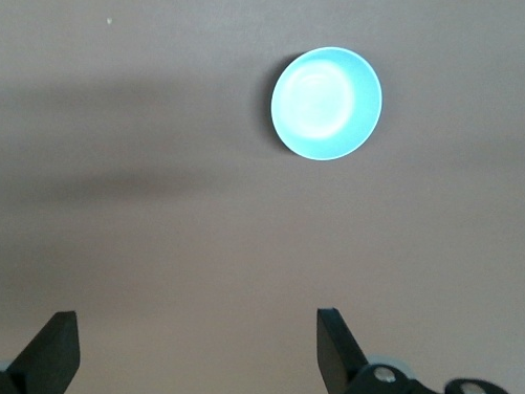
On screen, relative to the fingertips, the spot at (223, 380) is lower.
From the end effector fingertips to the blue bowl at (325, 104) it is 34.8 cm.
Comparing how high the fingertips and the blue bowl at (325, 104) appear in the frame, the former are lower.
